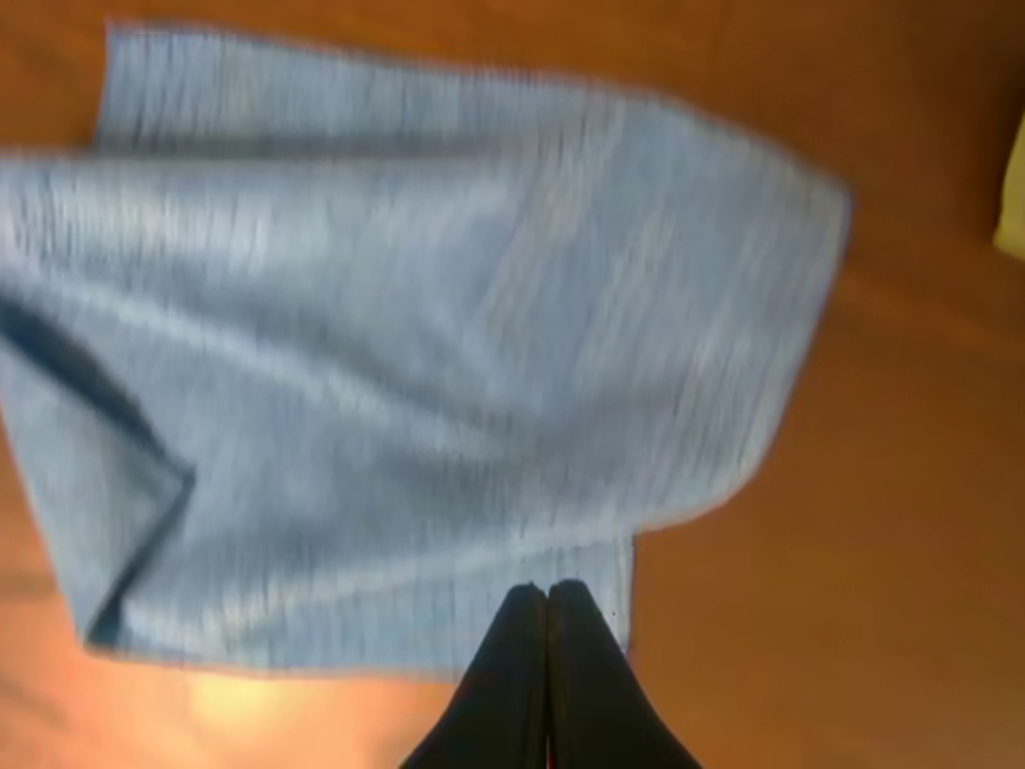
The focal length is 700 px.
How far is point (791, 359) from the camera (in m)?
0.28
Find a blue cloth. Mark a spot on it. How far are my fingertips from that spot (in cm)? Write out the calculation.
Where the fingertips would meet: at (536, 635), depth ≈ 9.5 cm
Blue cloth: at (400, 302), depth ≈ 27.7 cm
Ahead = object depth − fingertip depth = 27.7 − 9.5 = 18.2 cm
Right of the fingertips ≈ -5.5 cm
Down from the fingertips ≈ -6.6 cm
Distance = √(ahead² + right² + down²) = √(18.2² + (-5.5)² + (-6.6)²) = 20.1 cm
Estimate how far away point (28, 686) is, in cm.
28.3
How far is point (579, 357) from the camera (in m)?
0.28
